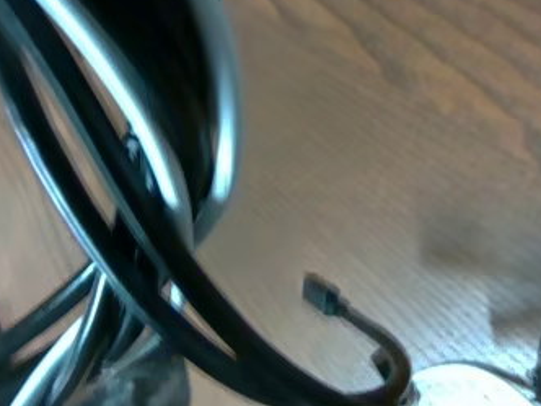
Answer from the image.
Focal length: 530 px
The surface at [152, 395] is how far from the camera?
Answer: 0.081m
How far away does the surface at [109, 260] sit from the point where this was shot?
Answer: 0.096m
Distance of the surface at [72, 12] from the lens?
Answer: 0.082m
